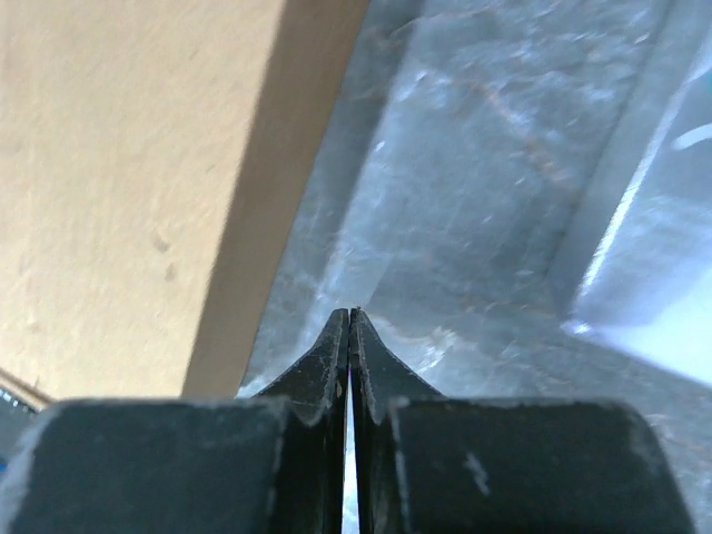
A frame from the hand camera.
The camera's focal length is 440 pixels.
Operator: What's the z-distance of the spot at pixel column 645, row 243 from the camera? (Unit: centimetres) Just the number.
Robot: 9.8
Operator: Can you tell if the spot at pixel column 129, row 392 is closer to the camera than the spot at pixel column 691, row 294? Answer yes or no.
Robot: no
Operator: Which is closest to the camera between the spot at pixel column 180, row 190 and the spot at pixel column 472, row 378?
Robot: spot at pixel column 180, row 190
